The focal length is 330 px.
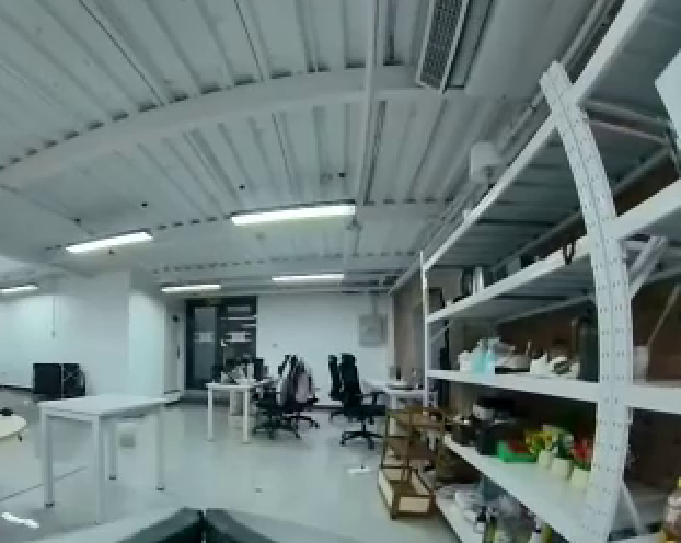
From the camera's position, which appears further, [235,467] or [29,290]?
[29,290]

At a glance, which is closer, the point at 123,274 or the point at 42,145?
the point at 42,145

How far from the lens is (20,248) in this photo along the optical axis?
3396 millimetres

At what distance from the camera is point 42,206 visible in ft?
8.96

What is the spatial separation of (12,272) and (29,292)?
67.1 cm

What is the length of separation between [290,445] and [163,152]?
364.1 centimetres

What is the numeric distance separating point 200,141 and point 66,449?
351.2 centimetres

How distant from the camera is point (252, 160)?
305.3 cm

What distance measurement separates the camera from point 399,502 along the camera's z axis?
2063mm

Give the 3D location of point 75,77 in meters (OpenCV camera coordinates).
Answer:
(-1.557, -1.412, 1.621)

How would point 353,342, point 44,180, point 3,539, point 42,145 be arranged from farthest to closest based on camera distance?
1. point 353,342
2. point 44,180
3. point 42,145
4. point 3,539

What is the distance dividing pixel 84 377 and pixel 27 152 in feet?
13.76

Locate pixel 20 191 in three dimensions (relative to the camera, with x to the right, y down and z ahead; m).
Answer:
(-3.058, -1.035, 2.322)

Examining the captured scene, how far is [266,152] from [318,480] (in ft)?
9.85

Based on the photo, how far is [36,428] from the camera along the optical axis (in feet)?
9.21

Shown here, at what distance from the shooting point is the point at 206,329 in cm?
559.2

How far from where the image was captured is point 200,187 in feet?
10.84

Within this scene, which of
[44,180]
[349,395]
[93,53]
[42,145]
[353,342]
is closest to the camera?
[93,53]

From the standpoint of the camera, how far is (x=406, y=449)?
237.9cm

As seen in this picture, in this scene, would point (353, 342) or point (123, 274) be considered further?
point (353, 342)

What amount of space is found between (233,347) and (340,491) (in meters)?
3.77

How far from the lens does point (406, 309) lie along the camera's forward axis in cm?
623.2

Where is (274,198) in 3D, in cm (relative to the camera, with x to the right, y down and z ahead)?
(-70.4, -84.4, 377.6)
